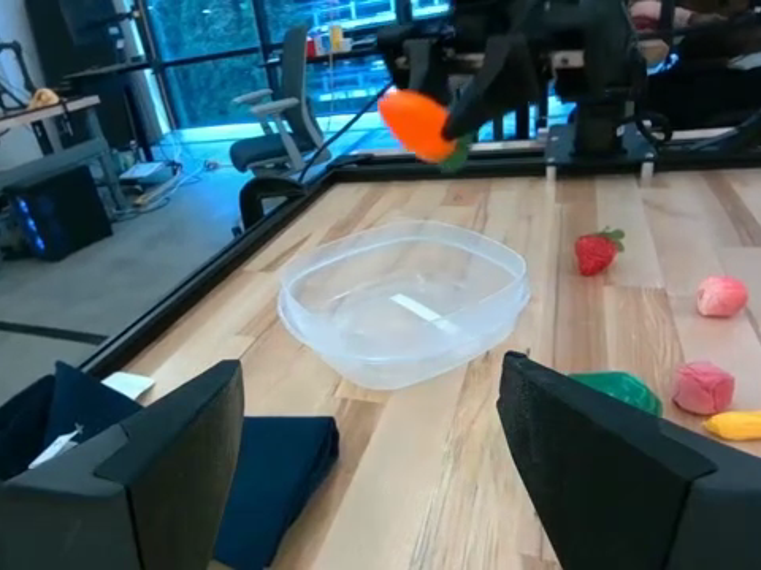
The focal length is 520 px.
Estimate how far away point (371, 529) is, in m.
0.254
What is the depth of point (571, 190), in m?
0.610
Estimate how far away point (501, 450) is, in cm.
28.4
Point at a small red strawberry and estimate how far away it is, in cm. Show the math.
Position in the image: (596, 246)
Endpoints: (578, 258), (622, 244)
Size in pixels = sqrt((622 - 578)^2 + (258 - 244)^2) = 46 px
Real size: about 3.8 cm
Distance = focal length * real size / size in pixels = 520 * 3.8 / 46 = 43.0 cm
